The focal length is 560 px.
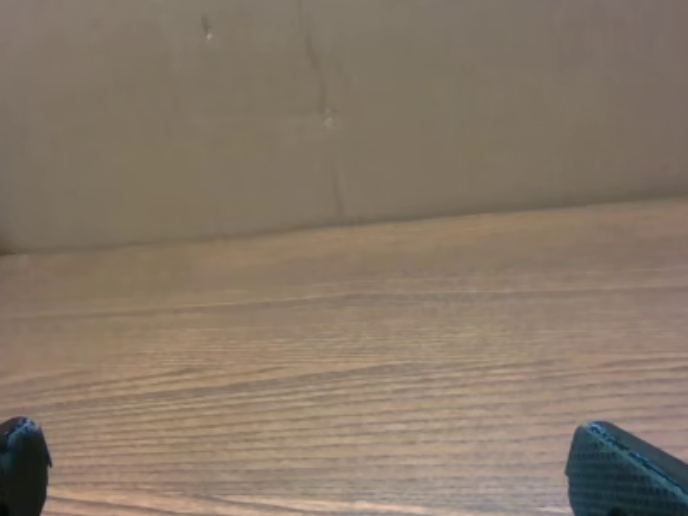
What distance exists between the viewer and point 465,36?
1.740 feet

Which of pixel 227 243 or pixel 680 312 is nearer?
pixel 680 312

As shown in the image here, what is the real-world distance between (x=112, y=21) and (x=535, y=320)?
0.494 m

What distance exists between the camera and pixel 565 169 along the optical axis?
1.933ft

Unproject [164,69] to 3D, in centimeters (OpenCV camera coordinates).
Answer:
(-19.0, -19.9, 57.1)

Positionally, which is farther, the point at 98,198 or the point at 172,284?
the point at 98,198

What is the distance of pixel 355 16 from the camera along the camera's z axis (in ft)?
1.732

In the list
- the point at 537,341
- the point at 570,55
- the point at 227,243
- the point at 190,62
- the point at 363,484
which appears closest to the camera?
the point at 363,484

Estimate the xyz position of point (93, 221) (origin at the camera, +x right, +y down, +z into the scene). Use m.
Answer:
(-0.320, -0.047, 0.690)

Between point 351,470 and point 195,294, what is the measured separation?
28.7cm

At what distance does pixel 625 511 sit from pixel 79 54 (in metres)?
0.639

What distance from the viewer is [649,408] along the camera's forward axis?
0.342 meters

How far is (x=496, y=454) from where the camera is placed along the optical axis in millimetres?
327

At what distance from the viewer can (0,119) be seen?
629mm

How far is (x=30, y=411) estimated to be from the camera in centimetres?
42.2

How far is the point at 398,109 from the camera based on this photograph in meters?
0.573

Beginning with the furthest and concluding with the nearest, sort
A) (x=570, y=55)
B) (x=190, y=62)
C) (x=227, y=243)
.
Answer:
1. (x=227, y=243)
2. (x=190, y=62)
3. (x=570, y=55)

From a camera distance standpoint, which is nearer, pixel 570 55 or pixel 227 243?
pixel 570 55

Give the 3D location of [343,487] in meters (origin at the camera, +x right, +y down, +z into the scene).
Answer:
(-0.001, 0.131, 0.321)

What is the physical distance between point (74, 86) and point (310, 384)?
435 mm

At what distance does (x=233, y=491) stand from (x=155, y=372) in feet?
0.506

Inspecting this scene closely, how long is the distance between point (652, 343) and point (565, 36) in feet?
0.958

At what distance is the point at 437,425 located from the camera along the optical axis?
0.354m
